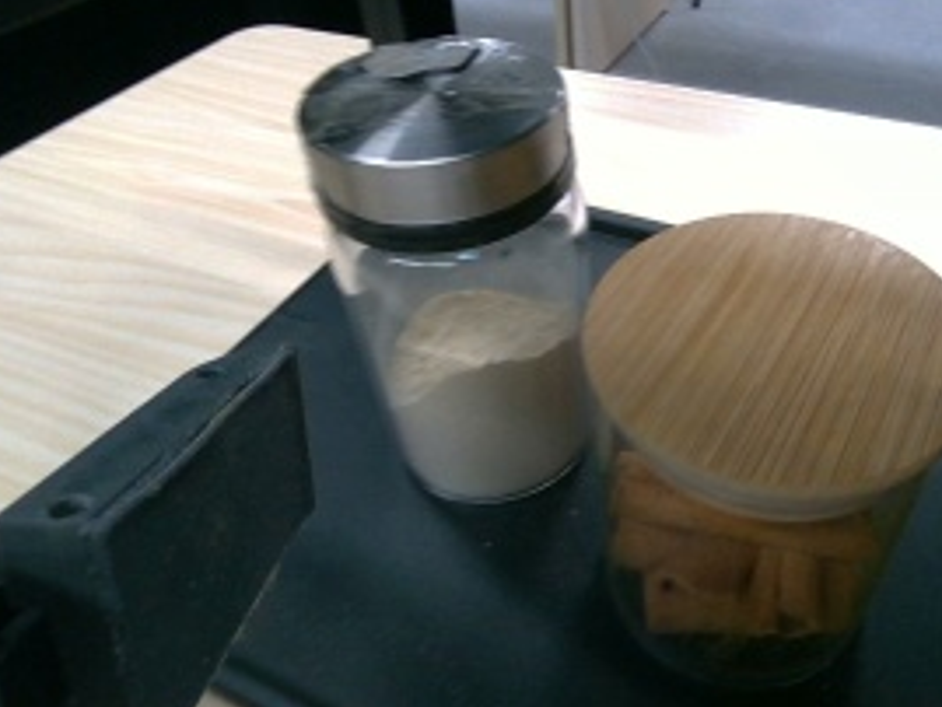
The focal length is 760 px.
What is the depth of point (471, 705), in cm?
19.0
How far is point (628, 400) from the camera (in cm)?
14.2
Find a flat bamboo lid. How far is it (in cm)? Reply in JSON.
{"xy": [772, 428], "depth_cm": 13.6}
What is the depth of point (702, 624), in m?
0.169
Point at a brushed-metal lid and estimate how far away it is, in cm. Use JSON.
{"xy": [442, 145], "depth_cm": 14.7}
